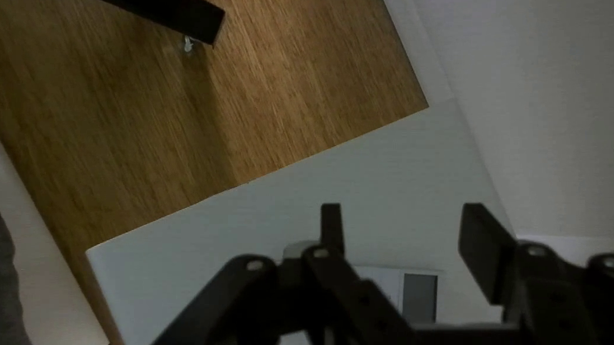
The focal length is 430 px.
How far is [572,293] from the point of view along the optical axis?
0.10 meters

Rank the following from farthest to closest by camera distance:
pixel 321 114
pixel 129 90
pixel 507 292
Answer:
pixel 321 114 → pixel 129 90 → pixel 507 292

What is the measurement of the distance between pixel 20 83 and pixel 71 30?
14.3cm

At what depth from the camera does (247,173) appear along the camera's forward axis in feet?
3.11

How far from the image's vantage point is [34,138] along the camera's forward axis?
33.91 inches

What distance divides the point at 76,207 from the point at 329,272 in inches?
34.87

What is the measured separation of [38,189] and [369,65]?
0.74m

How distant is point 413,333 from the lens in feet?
0.27

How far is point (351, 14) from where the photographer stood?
101.6 cm

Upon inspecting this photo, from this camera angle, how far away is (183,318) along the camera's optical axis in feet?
0.32

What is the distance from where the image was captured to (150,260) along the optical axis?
29.2cm

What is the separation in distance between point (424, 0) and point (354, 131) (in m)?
0.32

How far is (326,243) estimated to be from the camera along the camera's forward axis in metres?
0.13

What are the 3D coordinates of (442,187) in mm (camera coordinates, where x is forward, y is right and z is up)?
(338, 107, -12)

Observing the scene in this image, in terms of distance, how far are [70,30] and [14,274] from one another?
1.796 feet

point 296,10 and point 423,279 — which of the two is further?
point 296,10

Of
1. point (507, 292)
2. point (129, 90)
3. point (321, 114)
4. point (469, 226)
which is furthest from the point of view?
point (321, 114)

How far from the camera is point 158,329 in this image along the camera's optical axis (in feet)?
0.95

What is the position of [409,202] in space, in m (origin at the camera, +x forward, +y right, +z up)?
(0.332, 0.080, -0.023)

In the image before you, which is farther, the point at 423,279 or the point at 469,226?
the point at 423,279

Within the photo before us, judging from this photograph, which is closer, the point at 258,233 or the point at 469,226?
the point at 469,226

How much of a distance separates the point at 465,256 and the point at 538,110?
0.68 metres

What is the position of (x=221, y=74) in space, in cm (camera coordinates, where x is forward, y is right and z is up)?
(94.5, -18.4, 21.2)
